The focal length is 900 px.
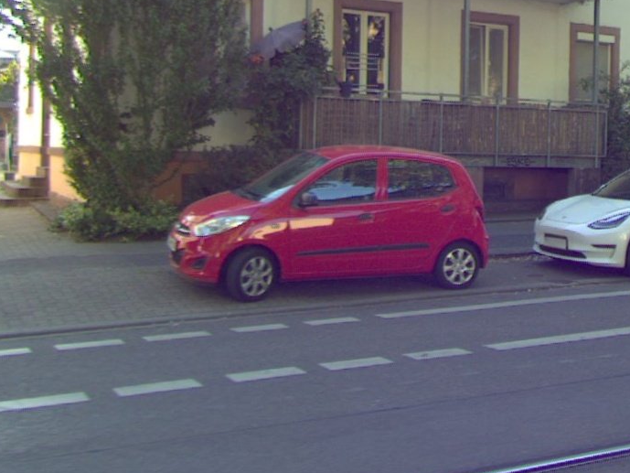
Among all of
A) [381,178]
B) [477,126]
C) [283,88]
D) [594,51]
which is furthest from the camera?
[594,51]

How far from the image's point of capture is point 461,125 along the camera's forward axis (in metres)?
15.6

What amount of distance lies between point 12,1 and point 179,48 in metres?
2.40

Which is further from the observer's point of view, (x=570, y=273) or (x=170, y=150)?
(x=170, y=150)

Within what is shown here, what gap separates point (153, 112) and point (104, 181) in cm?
190

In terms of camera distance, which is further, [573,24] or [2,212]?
[573,24]

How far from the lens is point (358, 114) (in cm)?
1487

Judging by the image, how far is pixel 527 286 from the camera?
9932 millimetres

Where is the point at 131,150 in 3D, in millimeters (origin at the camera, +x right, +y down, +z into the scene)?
(-2536, -1195, 13391)

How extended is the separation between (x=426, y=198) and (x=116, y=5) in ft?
17.9

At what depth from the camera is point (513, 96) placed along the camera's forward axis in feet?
52.5

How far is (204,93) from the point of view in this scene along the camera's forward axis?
1501 centimetres

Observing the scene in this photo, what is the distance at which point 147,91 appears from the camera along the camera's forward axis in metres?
14.7

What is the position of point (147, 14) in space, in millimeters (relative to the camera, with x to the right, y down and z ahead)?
(-2278, -2979, 12924)

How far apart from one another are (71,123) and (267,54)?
314 cm

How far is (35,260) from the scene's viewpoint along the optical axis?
1089 cm

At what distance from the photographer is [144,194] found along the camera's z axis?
13.9 meters

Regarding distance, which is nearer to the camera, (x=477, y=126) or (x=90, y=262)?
(x=90, y=262)

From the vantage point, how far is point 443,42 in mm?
16949

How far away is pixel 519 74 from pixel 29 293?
37.0ft

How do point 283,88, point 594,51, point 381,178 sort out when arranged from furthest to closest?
1. point 594,51
2. point 283,88
3. point 381,178

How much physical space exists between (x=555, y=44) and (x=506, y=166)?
2.74 meters

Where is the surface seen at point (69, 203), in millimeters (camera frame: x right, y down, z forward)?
(-3438, -487, 13876)
